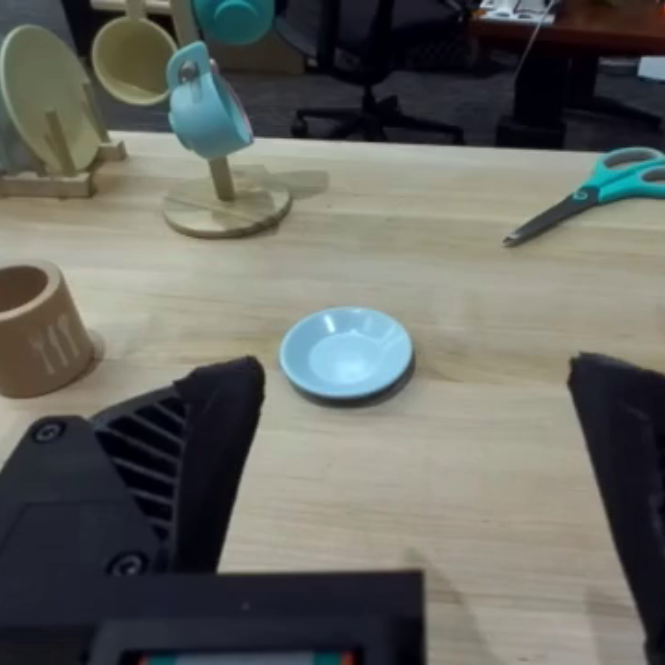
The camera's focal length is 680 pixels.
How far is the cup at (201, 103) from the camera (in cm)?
47.0
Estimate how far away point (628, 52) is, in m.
1.249
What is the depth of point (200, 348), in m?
0.422
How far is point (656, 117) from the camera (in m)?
2.620
